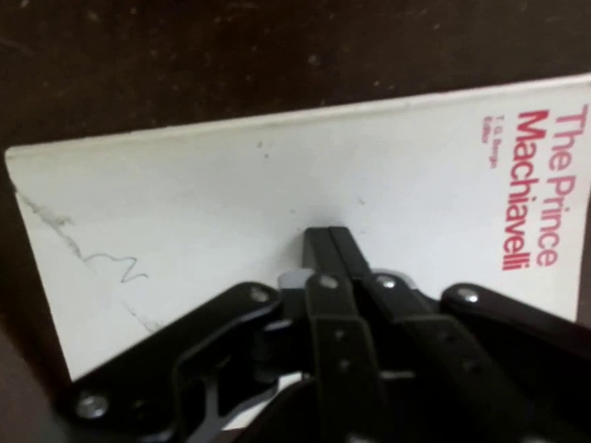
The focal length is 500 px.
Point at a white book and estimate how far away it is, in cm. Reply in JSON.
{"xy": [170, 210], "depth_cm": 17.0}
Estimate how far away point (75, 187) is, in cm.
16.6
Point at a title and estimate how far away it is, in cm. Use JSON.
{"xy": [531, 249], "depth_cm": 17.9}
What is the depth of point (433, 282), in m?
0.182
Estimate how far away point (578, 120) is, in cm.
16.3
